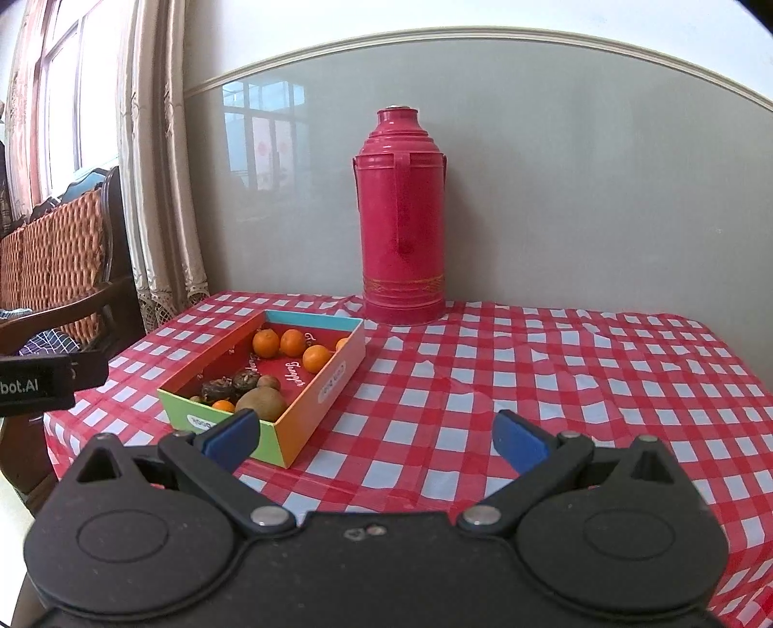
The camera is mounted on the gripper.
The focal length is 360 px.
Loading items starting from the right side of the image, is the tall red thermos flask seen at (398, 164) loaded before or after the kiwi seen at (264, 400)? Answer: before
If you packed items into a bag while scanning the picture left to right, would the orange seen at (264, 341) go in after the tall red thermos flask seen at (398, 164)? Answer: no
Which of the tall red thermos flask seen at (398, 164) or the kiwi seen at (264, 400) survives longer if the picture is cropped downward from its top? Answer: the kiwi
